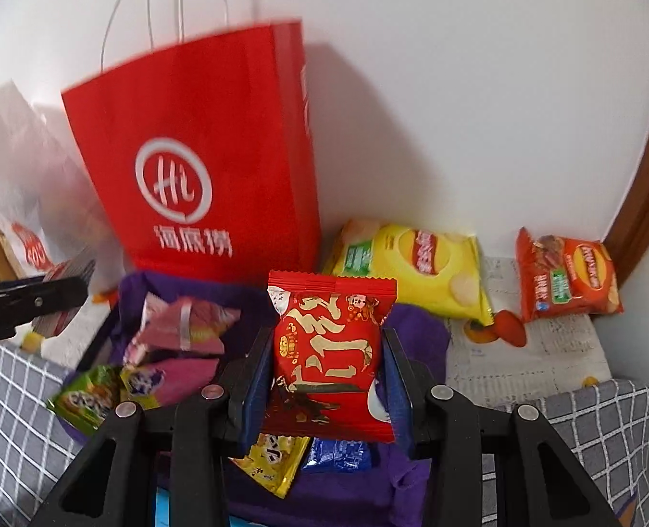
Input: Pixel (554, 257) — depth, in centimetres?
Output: About 29.1 centimetres.
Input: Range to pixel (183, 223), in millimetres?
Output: About 257 millimetres.
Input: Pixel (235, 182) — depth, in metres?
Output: About 0.215 metres.
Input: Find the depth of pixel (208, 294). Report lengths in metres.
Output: About 0.301 metres.
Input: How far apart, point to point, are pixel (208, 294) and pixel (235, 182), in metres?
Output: About 0.140 metres.
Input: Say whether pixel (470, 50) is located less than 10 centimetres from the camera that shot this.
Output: No.
